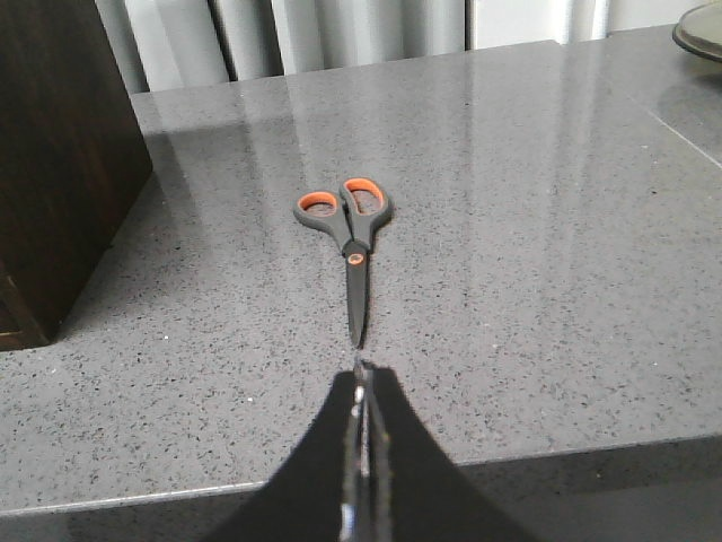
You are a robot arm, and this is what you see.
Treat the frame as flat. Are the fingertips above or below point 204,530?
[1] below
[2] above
2
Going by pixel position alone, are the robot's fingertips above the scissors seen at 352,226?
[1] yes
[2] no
2
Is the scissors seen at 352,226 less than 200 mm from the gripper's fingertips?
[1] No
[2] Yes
1
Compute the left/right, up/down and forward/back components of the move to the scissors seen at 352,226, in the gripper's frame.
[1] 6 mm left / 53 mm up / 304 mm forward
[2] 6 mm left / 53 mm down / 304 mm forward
2
